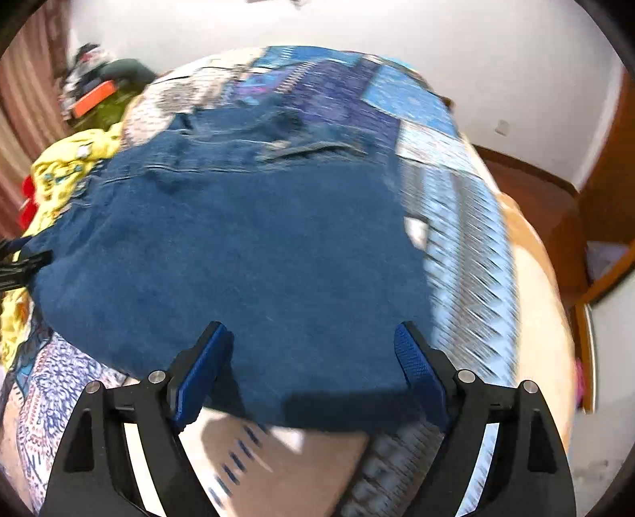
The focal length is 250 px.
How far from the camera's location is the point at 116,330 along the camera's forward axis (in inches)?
4.78

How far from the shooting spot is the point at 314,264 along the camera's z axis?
0.16 meters

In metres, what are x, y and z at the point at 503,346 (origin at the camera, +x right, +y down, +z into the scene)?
(0.123, 0.057, 0.121)

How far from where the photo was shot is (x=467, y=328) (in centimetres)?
13.6

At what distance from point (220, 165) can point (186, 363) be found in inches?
6.72

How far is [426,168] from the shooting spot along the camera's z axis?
262 mm

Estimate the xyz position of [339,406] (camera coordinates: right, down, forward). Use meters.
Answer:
(0.012, 0.078, 0.114)

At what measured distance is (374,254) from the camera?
161 millimetres

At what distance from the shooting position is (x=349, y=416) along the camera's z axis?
0.366 feet

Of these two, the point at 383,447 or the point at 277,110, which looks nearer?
the point at 383,447

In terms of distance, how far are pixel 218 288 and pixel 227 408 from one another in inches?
2.86

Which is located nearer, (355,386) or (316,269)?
(355,386)

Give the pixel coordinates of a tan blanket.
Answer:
(534, 285)

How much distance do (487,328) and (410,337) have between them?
0.08 meters

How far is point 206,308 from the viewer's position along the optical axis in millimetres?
137

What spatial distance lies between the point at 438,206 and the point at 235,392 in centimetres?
21.7

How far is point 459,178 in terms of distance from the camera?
241 millimetres

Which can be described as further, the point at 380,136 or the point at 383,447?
the point at 380,136
